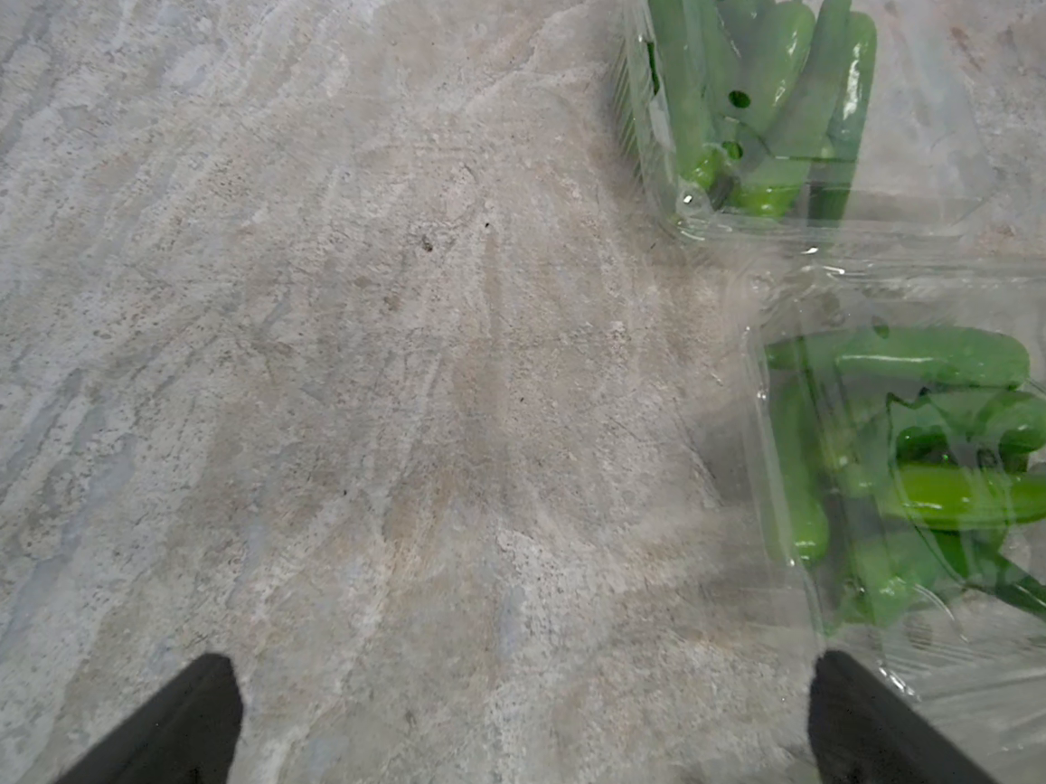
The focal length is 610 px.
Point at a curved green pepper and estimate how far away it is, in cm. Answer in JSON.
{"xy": [946, 355], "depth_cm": 22.3}
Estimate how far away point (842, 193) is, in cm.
26.0
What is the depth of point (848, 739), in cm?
8.3
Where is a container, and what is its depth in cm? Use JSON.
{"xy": [752, 136], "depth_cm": 24.0}
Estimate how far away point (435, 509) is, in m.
0.21
